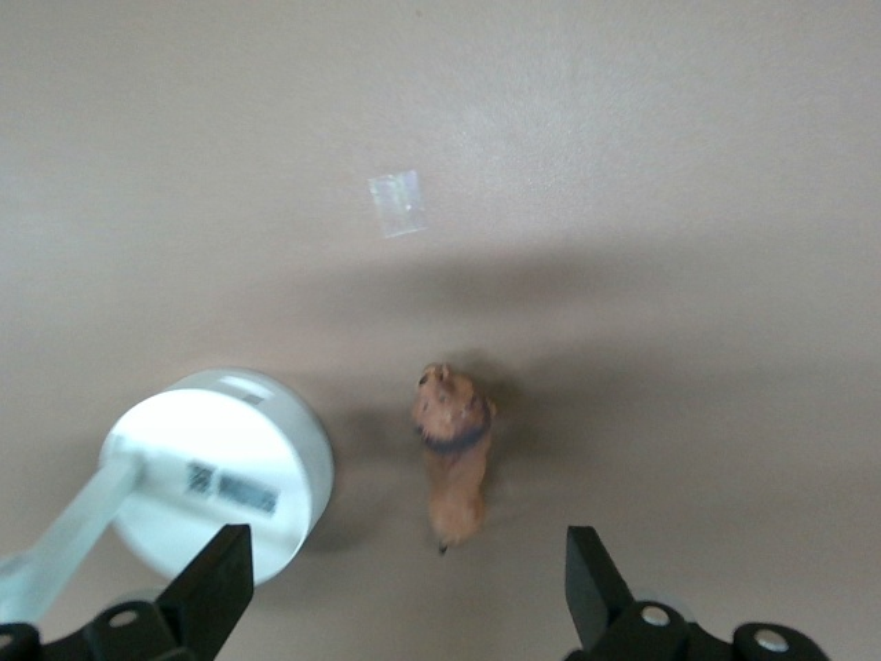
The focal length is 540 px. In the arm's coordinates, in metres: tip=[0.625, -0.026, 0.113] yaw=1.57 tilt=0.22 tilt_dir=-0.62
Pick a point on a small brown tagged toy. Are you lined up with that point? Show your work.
Small brown tagged toy: at (450, 413)
Where the gripper would land: (437, 451)
Offset right in the picture ≈ 0.006 m
Offset up in the picture ≈ 0.018 m
Picture right, in the arm's axes = (cos(yaw), sin(yaw)) = (cos(1.57), sin(1.57)) = (0.001, 1.000)
Picture up, in the arm's axes = (-sin(yaw), cos(yaw)) = (-1.000, 0.001)
Move = offset right × picture right + offset up × picture up = 0.006 × (0.001, 1.000) + 0.018 × (-1.000, 0.001) = (-0.018, 0.006) m
New position = tip + move = (0.625, -0.026) + (-0.018, 0.006) = (0.607, -0.020) m
Length of the move = √((-0.018)² + 0.006²) = 0.019 m
Lined up (within 0.02 m)? 0.019 < 0.02, so yes
